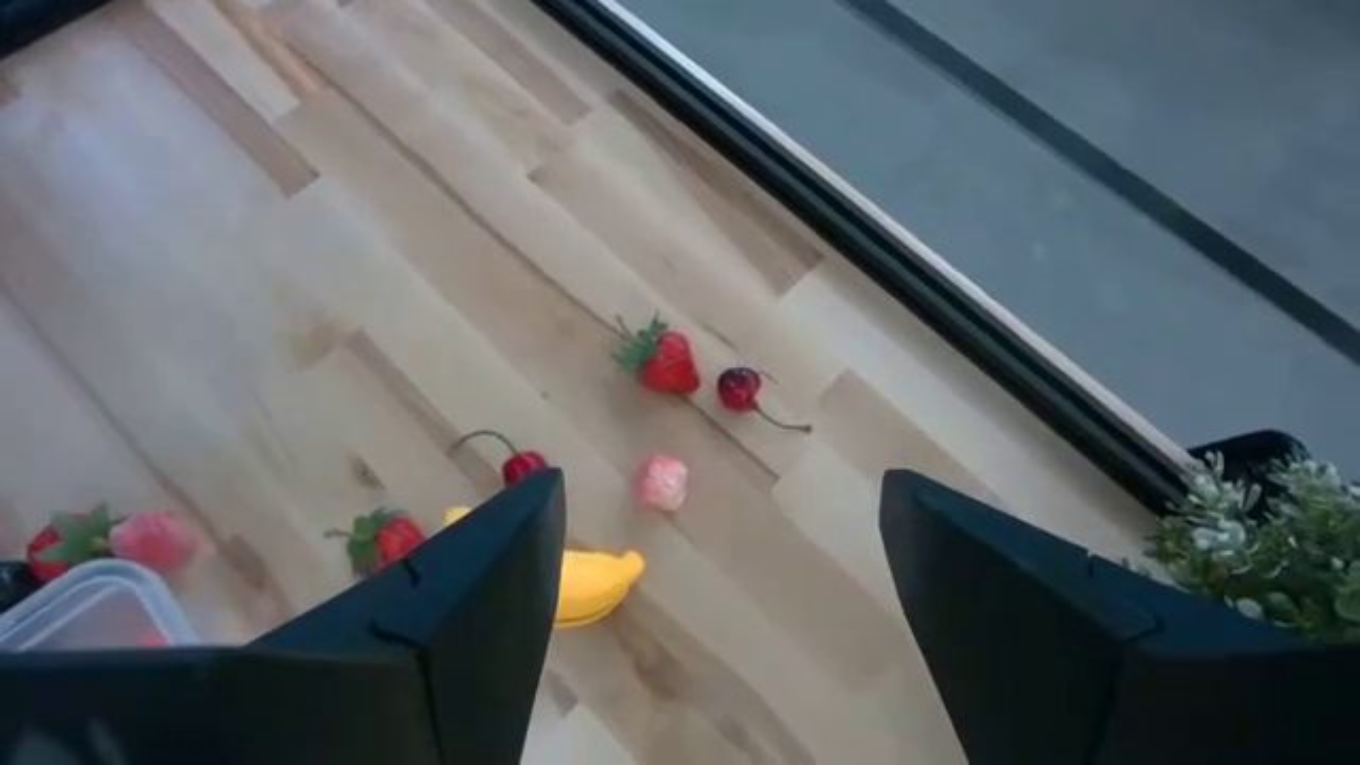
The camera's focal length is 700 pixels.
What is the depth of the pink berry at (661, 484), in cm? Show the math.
Real span ≈ 2.6 cm
Edges: (659, 507), (665, 455)
Span in the image = √((665 − 659)² + (507 − 455)²) = 52 px
Depth = focal length × real span ÷ span in the image = 700 × 2.6 ÷ 52 = 35.0 cm
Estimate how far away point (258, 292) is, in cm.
38.3
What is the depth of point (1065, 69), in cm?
168.6
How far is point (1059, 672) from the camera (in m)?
0.07
